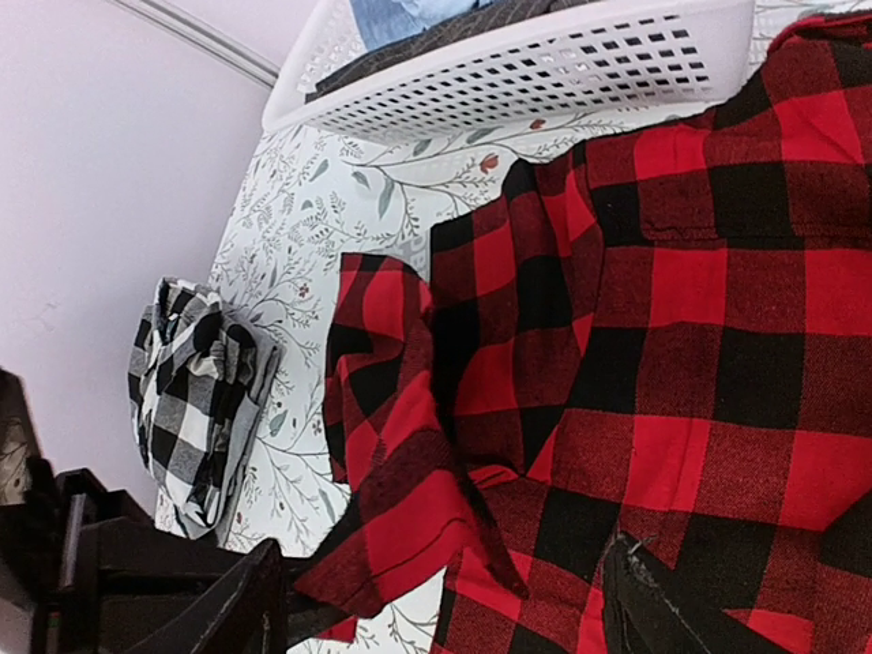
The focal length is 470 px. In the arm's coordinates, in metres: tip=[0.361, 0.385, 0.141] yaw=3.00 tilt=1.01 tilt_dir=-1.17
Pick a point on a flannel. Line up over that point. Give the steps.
Flannel: pixel (624, 375)
Going straight down, the gripper lands at: (445, 562)
Error right in the picture ~ 0.007 m
Error up in the picture ~ 0.065 m
Picture right, in the arm's axes = (cos(yaw), sin(yaw)) = (cos(3.00), sin(3.00)) = (-0.990, 0.141)
Picture up, in the arm's axes = (-sin(yaw), cos(yaw)) = (-0.141, -0.990)
Move = error right * picture right + error up * picture up = 0.007 * (-0.990, 0.141) + 0.065 * (-0.141, -0.990) = (-0.016, -0.063) m
Goal = tip + move = (0.361, 0.385) + (-0.016, -0.063) = (0.345, 0.322) m
Length of the move = sqrt((-0.016)**2 + (-0.063)**2) = 0.065 m
Lined up before moving (within 0.02 m)? 0.065 >= 0.02, so no
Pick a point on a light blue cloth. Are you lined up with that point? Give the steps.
Light blue cloth: pixel (386, 21)
Going straight down, the gripper lands at: (445, 562)
Error right in the picture ~ -0.096 m
Error up in the picture ~ 0.365 m
Picture right, in the arm's axes = (cos(yaw), sin(yaw)) = (cos(3.00), sin(3.00)) = (-0.990, 0.141)
Picture up, in the arm's axes = (-sin(yaw), cos(yaw)) = (-0.141, -0.990)
Move = error right * picture right + error up * picture up = -0.096 * (-0.990, 0.141) + 0.365 * (-0.141, -0.990) = (0.044, -0.375) m
Goal = tip + move = (0.361, 0.385) + (0.044, -0.375) = (0.405, 0.010) m
Length of the move = sqrt(0.044**2 + (-0.375)**2) = 0.378 m
Lined up (within 0.02 m)? 0.378 >= 0.02, so no
